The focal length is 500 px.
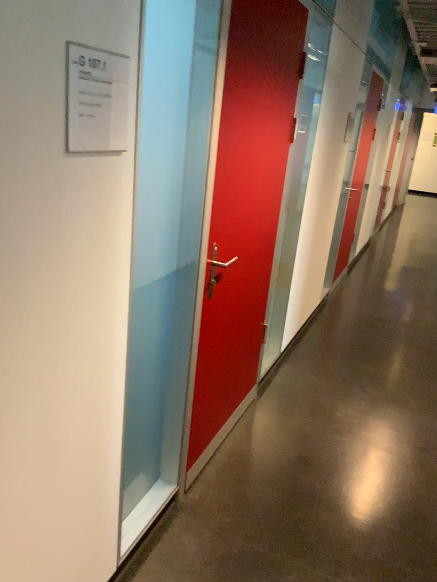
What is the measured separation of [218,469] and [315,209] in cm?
199

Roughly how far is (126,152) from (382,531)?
74.0 inches

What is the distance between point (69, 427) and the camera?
1.29 meters

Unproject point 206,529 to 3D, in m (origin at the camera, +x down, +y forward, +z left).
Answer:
(0.97, 2.06, 0.05)

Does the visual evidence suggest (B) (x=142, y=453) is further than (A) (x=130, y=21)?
Yes

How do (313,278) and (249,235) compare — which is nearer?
(249,235)

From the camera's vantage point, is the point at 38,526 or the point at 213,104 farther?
the point at 213,104

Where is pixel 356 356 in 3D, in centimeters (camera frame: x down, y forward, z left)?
(49, 380, -104)

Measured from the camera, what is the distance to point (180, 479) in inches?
87.1

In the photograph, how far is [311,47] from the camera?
8.45 ft

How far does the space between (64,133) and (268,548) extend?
1733 mm

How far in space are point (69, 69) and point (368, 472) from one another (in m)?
2.27

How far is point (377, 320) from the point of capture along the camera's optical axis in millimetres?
4570

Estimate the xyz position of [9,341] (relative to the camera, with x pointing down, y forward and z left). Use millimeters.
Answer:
(103, 1020, 424)

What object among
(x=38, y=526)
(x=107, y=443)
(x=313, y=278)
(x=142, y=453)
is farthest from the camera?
(x=313, y=278)

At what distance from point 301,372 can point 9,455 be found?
2.57 metres

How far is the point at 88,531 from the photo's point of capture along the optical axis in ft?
4.97

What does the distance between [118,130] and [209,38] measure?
639 millimetres

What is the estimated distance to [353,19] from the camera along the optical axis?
318 centimetres

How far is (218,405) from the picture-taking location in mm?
2479

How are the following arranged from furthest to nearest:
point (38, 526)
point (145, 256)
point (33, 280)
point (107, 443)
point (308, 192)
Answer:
point (308, 192), point (145, 256), point (107, 443), point (38, 526), point (33, 280)

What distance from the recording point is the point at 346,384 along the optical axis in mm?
3361

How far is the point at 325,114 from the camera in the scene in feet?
10.7
